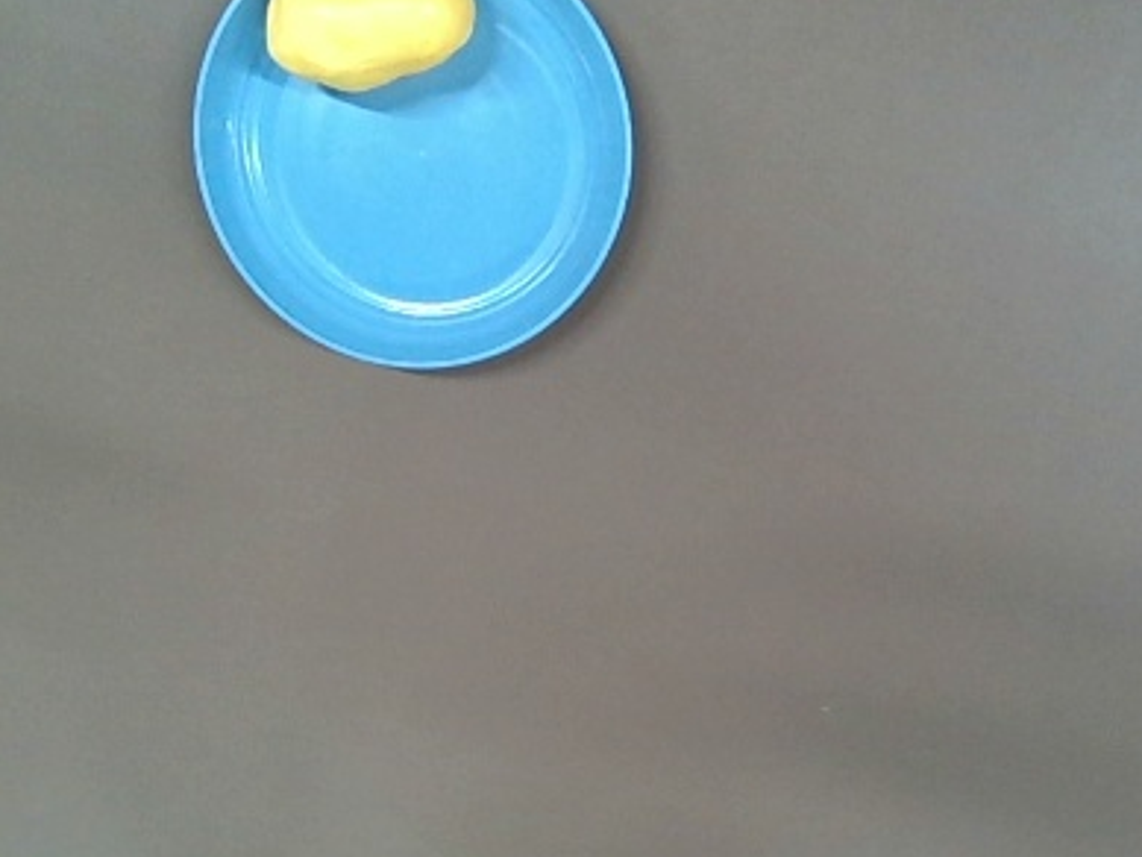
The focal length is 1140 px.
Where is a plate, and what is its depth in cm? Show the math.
Pixel: (427, 218)
Edge pixels: (195, 140), (632, 140)
Apparent size = 632 - 195 = 437 px
Physical size ~ 20.1 cm
Distance = focal length * physical size / apparent size = 1140 * 20.1 / 437 = 52.4 cm
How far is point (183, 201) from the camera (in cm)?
54.6
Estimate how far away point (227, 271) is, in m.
0.555
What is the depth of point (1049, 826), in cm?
62.4
